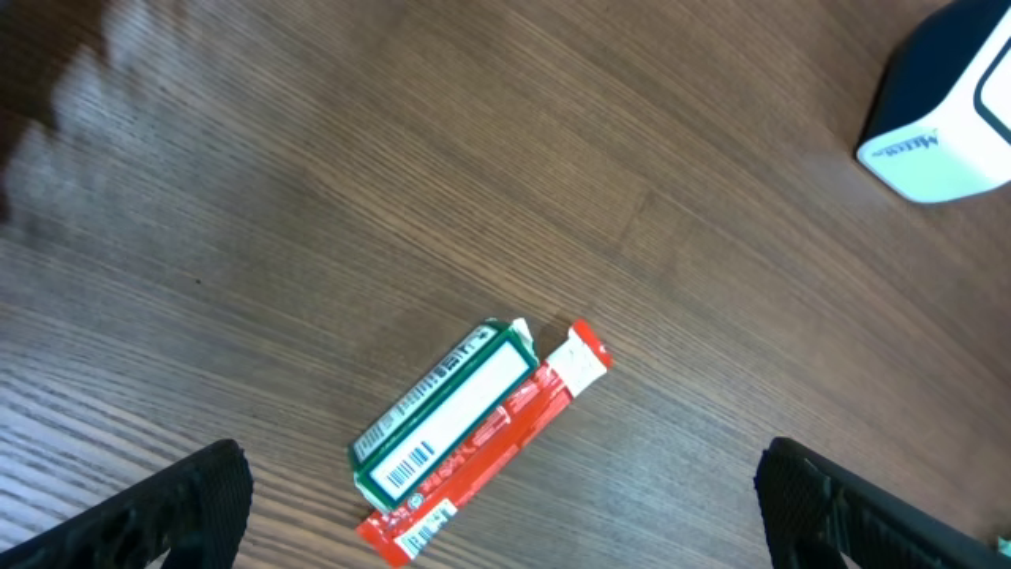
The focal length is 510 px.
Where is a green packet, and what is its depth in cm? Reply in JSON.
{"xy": [402, 448], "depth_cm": 21.9}
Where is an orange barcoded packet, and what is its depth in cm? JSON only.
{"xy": [398, 531], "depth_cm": 24.6}
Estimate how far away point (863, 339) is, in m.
0.370
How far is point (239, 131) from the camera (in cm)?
22.7
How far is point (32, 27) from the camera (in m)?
0.201
